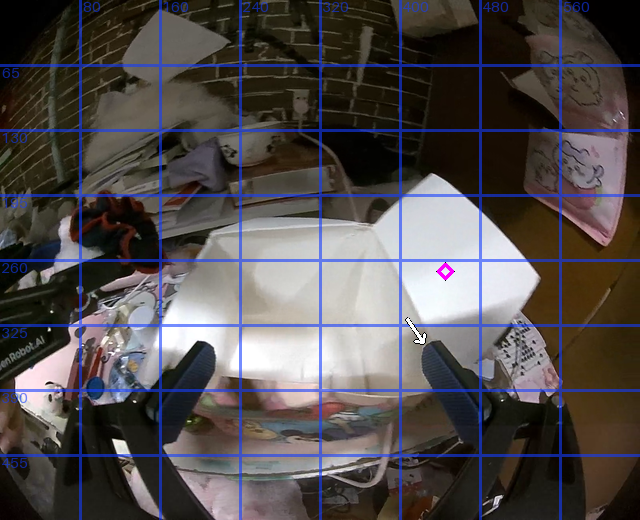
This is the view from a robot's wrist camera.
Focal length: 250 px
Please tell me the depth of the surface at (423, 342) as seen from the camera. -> ~13.6 cm
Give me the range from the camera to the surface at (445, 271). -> ~13.5 cm
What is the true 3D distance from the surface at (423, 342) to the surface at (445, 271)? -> ~4.5 cm
